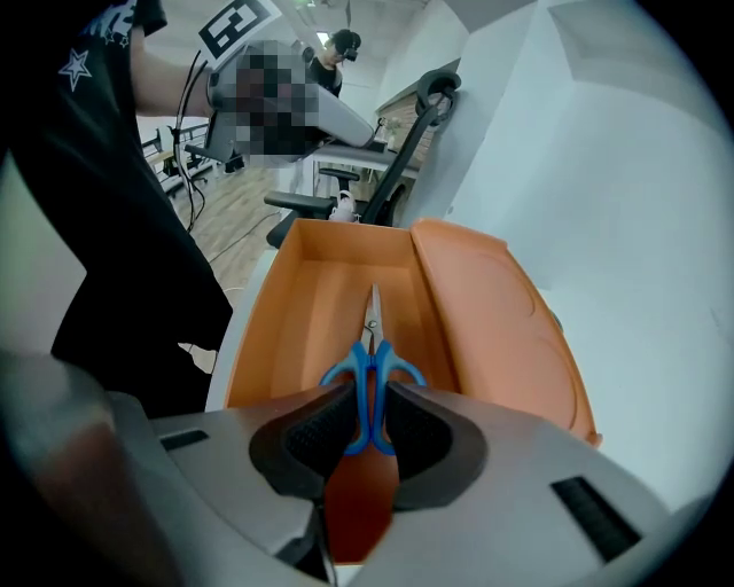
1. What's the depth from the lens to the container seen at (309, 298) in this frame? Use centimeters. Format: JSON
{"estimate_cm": 18.5}
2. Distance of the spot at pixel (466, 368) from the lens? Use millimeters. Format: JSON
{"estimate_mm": 107}
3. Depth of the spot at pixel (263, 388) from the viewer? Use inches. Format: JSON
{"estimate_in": 4.5}
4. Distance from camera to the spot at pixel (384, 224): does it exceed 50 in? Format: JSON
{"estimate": false}
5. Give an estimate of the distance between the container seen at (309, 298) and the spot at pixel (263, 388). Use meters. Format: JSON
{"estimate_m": 0.100}
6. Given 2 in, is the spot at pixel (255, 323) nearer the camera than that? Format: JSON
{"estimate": false}
